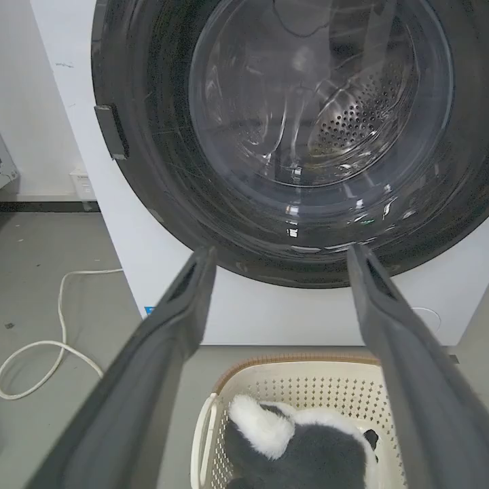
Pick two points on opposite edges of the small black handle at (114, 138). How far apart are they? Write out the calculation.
Physical size: about 6.0 cm
Edge pixels: (103, 105), (121, 159)
Apparent size = sqrt((121 - 103)^2 + (159 - 105)^2) = 57 px
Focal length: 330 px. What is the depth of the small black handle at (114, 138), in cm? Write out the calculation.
Distance = focal length * physical size / apparent size = 330 * 6.0 / 57 = 34.7 cm
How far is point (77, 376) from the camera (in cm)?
63.7
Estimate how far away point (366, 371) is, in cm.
49.8
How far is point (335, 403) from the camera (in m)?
0.538
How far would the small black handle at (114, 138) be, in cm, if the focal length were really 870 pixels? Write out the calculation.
Distance = focal length * physical size / apparent size = 870 * 6.0 / 57 = 91.6 cm
